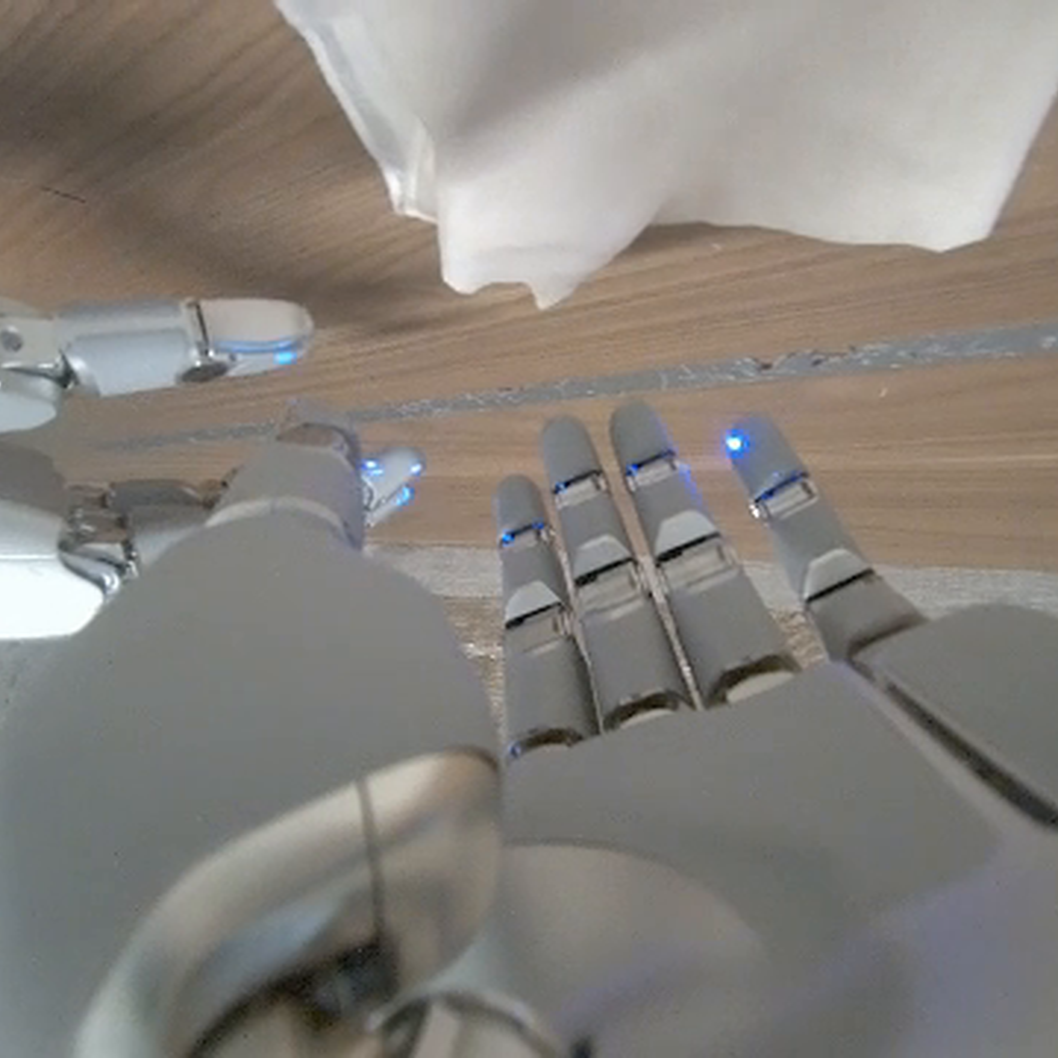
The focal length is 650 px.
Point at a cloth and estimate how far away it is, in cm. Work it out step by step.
Location: (574, 121)
Edges: (371, 152), (1024, 152)
Apparent span = 1024 - 371 = 653 px
Physical span: about 19.9 cm
Distance = focal length * physical span / apparent span = 650 * 19.9 / 653 = 19.8 cm
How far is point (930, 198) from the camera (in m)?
0.20
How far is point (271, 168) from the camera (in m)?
0.26
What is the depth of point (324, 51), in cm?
19.8
